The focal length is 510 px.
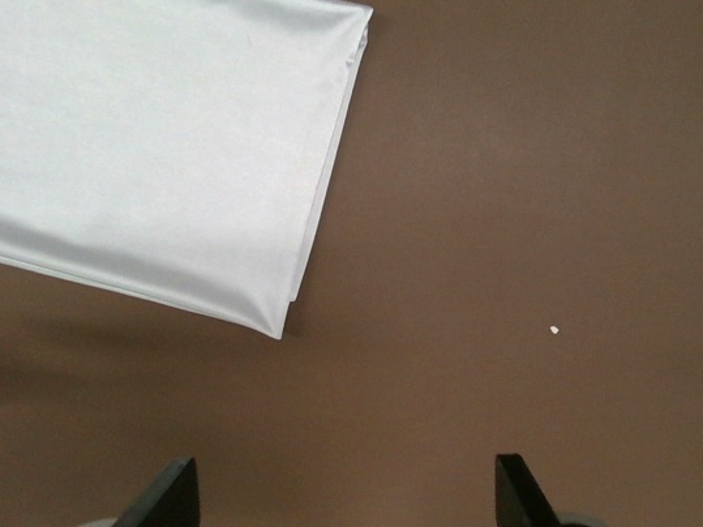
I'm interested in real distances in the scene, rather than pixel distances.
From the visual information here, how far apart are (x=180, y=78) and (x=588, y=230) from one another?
0.456m

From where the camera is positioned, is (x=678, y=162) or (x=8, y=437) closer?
(x=678, y=162)

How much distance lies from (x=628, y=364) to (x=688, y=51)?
343 millimetres

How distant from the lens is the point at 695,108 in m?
0.515

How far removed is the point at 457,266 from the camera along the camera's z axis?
1.791ft

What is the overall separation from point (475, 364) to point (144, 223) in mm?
391

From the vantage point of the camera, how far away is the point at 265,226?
0.540 metres

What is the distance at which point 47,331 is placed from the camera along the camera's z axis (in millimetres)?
568

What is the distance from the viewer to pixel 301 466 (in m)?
0.584

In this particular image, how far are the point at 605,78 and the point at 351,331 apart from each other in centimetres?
38.0

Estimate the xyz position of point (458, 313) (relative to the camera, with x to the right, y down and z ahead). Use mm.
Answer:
(119, 56, 553)

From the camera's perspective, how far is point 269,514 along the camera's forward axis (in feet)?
1.950

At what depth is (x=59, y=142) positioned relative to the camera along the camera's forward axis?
535 millimetres

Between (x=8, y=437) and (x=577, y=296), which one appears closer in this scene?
(x=577, y=296)

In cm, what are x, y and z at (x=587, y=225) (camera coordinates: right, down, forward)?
(25.8, -4.2, 53.6)

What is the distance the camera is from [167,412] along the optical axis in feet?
1.898

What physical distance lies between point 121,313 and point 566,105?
52.6cm

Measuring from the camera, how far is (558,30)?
1.668 feet

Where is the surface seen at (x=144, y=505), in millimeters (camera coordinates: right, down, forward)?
(-49, 58, 121)

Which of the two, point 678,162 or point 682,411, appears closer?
point 678,162

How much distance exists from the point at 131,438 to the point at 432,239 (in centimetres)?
41.0
